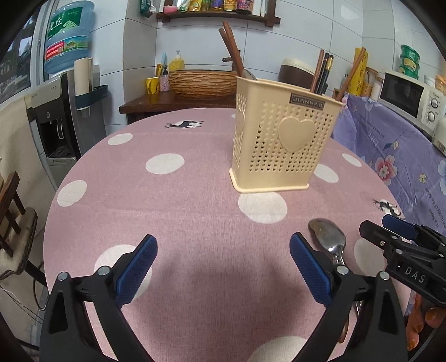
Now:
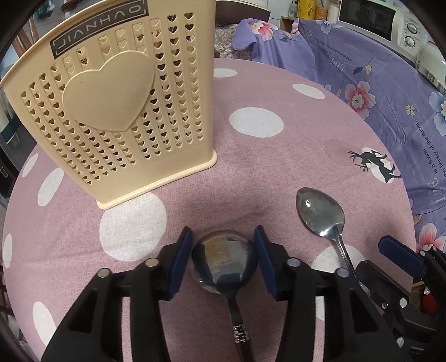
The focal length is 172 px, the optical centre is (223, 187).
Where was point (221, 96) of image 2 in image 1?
hidden
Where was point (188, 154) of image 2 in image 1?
[301, 177]
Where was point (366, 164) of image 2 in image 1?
[382, 207]
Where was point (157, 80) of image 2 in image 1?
[312, 137]
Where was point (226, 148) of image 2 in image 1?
[312, 182]
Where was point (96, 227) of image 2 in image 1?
[235, 201]
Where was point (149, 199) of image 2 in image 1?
[275, 195]
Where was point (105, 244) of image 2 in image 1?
[245, 211]
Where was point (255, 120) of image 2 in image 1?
[323, 172]
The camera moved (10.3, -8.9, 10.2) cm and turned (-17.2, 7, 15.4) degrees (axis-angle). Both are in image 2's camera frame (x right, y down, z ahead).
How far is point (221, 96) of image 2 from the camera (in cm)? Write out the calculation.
Match in image 1: hidden, so can't triangulate
Depth ≈ 24.2 cm
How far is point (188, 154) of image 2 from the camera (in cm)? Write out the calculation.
Match in image 1: (301, 177)
Lens distortion: too large to triangulate
Depth ≈ 14.0 cm
